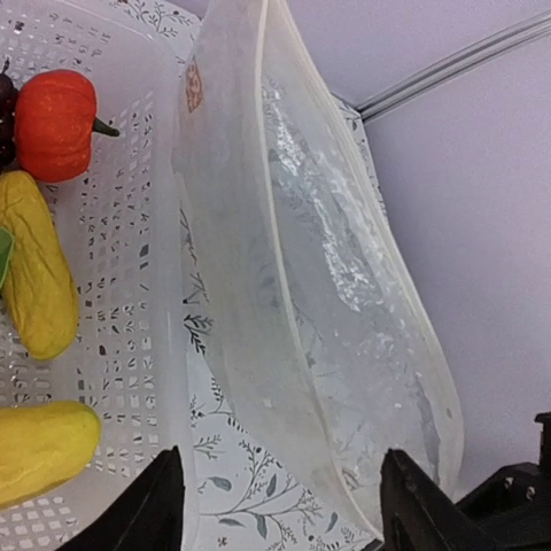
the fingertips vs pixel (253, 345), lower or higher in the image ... lower
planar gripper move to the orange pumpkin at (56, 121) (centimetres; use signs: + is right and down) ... (-13.7, -8.3)
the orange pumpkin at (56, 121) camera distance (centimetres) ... 19.9
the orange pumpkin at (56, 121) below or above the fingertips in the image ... above
